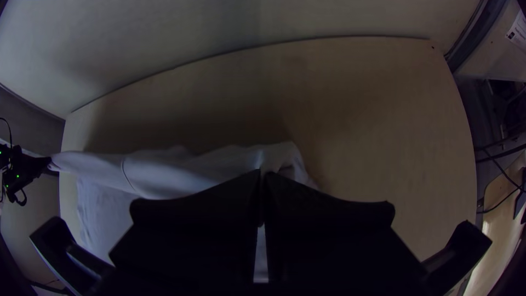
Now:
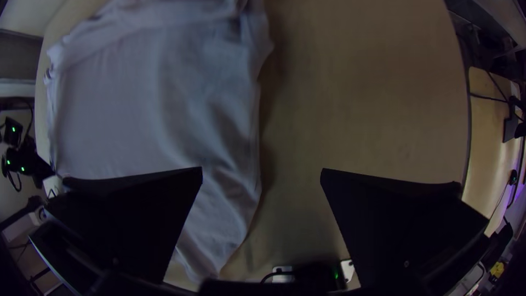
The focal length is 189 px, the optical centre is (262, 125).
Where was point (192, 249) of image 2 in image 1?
out of view
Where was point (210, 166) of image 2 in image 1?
out of view
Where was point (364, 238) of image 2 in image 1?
on the gripper
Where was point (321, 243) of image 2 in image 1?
out of view
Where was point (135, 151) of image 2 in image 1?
out of view
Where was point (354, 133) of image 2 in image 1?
out of view
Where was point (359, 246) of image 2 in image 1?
on the gripper
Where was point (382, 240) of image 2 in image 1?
on the gripper
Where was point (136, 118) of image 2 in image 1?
out of view
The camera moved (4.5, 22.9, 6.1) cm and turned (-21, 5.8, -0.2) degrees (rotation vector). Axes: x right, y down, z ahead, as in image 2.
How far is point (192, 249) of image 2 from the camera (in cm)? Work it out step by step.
Same point in image 1: out of view, so can't triangulate
Depth by eye ~ 21.1 cm
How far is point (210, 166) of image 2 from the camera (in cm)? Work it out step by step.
Same point in image 1: out of view, so can't triangulate
Depth by eye ~ 17.8 cm
